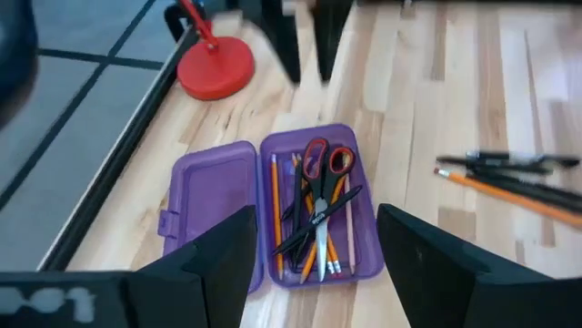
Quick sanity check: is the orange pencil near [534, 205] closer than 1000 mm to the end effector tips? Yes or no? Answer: yes
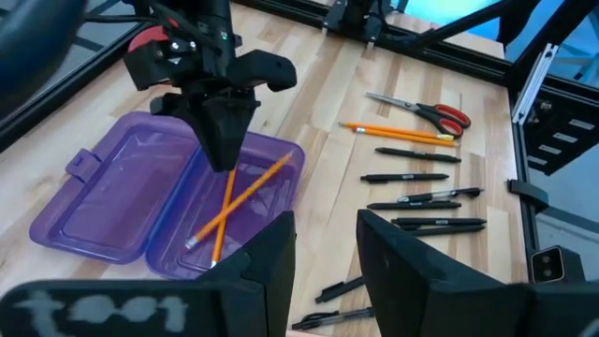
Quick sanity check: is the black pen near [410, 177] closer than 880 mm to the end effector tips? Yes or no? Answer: yes
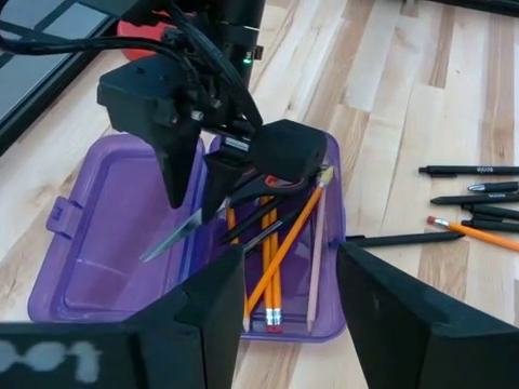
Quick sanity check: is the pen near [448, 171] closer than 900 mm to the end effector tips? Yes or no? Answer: yes
